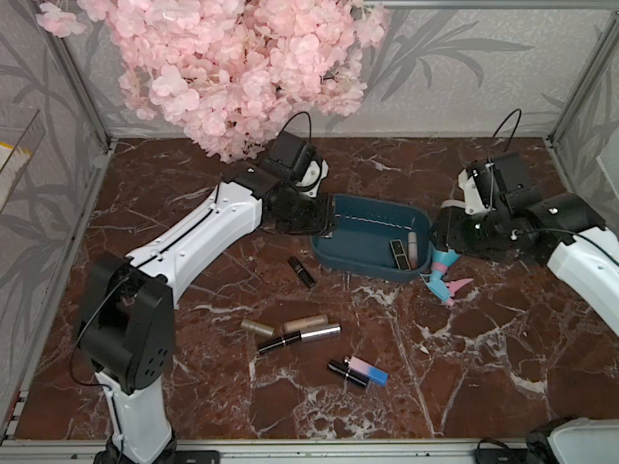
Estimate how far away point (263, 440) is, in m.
0.788
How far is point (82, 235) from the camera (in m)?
1.065
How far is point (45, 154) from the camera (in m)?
1.022
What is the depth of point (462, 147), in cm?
121.0
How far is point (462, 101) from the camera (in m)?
1.203
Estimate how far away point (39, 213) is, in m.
0.996
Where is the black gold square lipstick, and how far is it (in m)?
(401, 246), 1.002 m
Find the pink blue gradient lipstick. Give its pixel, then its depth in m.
(380, 375), 0.843 m
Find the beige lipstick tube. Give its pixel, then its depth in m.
(312, 321), 0.905 m
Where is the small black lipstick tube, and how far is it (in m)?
(299, 268), 0.975 m
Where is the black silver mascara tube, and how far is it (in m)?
(328, 330), 0.887 m
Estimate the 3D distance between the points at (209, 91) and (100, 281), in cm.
26.6
